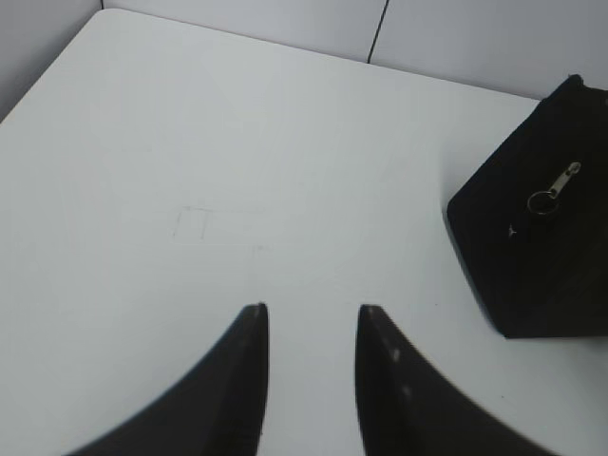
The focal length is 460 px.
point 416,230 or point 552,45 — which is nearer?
point 416,230

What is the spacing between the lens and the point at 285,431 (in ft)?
1.025

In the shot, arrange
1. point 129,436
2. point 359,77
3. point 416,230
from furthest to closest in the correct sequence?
1. point 359,77
2. point 416,230
3. point 129,436

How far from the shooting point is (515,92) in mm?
696

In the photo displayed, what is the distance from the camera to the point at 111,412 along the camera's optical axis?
31.3 centimetres

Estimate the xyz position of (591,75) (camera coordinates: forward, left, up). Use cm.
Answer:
(65.8, -39.8, 19.5)

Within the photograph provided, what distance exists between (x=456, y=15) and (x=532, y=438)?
0.514m

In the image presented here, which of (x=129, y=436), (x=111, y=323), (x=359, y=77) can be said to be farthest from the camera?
(x=359, y=77)

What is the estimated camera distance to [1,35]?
0.462m

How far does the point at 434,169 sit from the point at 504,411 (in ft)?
0.875

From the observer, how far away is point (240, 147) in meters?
0.492

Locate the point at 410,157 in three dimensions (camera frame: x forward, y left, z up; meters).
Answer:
(0.542, -0.121, 0.067)

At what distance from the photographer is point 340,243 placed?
0.432 m

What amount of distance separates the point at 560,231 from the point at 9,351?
0.394 m

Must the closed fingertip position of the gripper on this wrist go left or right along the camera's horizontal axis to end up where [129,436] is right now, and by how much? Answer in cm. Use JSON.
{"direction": "left", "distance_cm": 2.7}

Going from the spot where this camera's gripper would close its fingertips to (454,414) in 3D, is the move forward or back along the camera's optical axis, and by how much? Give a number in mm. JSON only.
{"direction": "back", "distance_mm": 47}

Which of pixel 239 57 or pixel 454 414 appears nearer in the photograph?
pixel 454 414

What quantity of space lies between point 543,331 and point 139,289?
1.083ft

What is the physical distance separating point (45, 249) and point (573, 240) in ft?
1.298

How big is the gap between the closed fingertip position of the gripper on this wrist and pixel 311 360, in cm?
24.1

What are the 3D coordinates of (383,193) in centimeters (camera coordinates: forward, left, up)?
(48.9, -8.0, 2.3)

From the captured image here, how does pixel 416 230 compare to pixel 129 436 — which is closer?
pixel 129 436

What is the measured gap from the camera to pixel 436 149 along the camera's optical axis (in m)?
0.564

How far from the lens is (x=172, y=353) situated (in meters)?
0.343

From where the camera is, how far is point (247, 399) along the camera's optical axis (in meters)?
0.086

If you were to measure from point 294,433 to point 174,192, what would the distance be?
23.3 cm

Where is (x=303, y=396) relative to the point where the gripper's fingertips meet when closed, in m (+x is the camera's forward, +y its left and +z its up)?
(0.209, 0.004, -0.096)
